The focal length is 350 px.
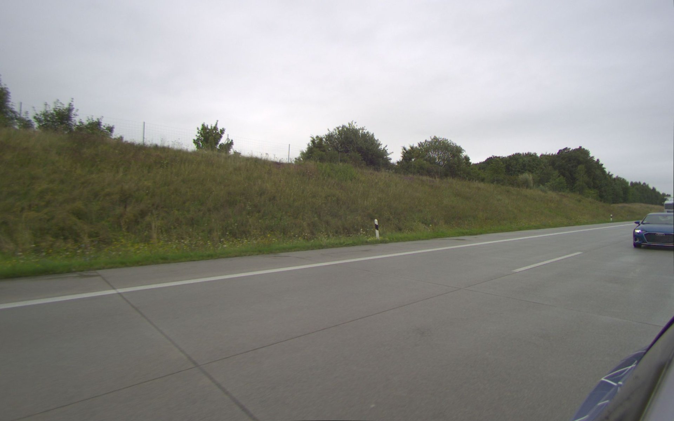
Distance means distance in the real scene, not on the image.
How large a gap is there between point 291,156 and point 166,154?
1119 centimetres

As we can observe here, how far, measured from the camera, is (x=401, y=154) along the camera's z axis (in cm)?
4336

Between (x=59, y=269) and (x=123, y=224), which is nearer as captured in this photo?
(x=59, y=269)

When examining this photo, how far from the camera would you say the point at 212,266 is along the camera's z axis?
28.9ft

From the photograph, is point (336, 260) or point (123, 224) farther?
point (123, 224)

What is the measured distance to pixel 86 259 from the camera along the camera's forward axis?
8.84 m

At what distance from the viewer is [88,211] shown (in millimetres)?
12841

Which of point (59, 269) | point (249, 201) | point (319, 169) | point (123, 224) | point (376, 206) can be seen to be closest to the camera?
point (59, 269)

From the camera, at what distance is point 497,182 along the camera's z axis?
53044 millimetres

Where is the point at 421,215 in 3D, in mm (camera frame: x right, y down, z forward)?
(6523, 654, 25563)

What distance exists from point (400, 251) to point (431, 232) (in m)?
7.65

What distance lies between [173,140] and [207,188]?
18.0 feet

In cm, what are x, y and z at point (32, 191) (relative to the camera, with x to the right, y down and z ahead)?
(-1108, -53, 1289)

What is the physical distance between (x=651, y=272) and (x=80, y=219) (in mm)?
17196

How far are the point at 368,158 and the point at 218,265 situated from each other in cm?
3080

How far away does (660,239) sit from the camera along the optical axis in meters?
13.7

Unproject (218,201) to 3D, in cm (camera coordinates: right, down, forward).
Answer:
(-560, -25, 1709)

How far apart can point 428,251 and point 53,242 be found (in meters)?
12.1

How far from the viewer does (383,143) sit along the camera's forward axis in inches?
1608

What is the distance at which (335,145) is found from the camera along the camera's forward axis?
3806cm

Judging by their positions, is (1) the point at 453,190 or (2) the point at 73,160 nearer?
(2) the point at 73,160

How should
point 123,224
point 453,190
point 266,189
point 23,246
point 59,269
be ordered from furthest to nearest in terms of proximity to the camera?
point 453,190 > point 266,189 > point 123,224 > point 23,246 > point 59,269

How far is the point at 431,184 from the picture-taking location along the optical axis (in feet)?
119
